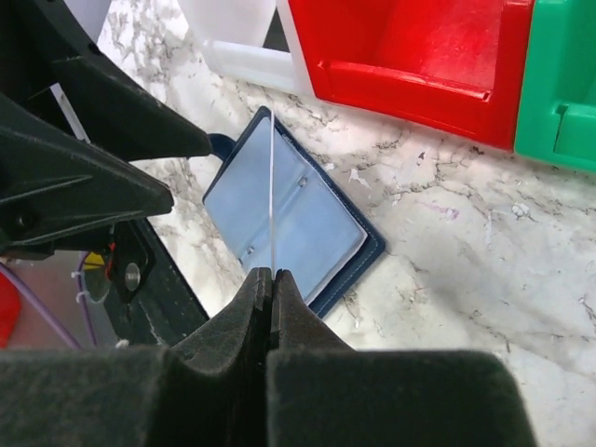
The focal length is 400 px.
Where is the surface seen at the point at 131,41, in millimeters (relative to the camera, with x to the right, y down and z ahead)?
(-204, -223, 489)

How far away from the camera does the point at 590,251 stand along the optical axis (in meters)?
0.18

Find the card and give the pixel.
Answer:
(272, 186)

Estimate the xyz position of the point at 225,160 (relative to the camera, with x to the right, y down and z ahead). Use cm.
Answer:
(-6.2, -5.4, 34.4)

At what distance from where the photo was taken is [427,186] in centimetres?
23.3

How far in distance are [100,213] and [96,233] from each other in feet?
0.94

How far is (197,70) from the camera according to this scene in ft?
1.28

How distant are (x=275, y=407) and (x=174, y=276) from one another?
1.242 ft

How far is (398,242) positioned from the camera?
0.794 feet

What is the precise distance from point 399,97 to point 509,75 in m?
0.06

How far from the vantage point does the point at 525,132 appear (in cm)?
16.6

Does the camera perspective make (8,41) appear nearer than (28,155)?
No

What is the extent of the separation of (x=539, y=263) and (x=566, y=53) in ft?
0.32

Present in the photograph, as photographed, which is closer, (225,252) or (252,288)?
(252,288)

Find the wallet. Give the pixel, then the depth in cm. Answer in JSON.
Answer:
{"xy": [310, 224], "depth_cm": 27.4}

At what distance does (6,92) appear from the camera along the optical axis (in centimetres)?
19.1

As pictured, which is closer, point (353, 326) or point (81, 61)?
point (81, 61)

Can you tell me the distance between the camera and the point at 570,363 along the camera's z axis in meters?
0.18

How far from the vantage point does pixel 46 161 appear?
0.17 m
